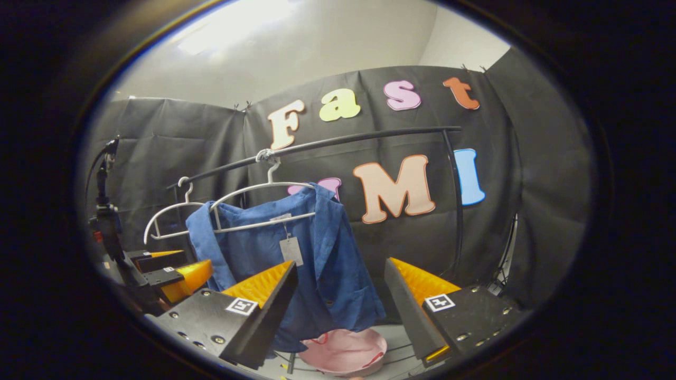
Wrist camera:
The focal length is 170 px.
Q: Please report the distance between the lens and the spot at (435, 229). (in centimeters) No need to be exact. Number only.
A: 68
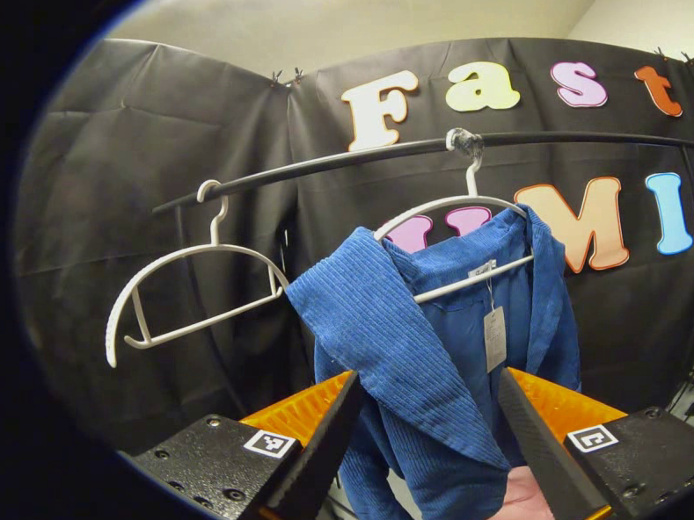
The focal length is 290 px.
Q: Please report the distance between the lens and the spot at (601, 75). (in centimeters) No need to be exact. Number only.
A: 44
